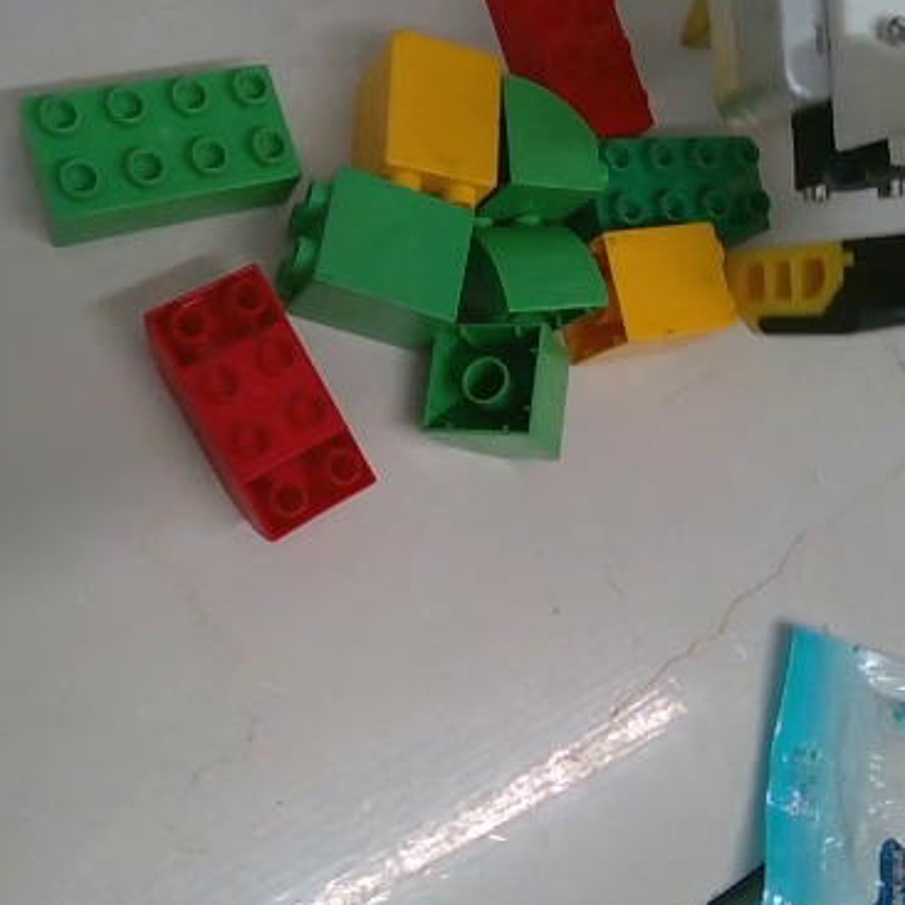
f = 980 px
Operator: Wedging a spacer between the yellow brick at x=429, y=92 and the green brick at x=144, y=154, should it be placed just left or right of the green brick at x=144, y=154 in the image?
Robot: right
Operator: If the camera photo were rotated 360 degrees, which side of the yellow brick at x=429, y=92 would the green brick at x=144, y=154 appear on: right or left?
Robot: left
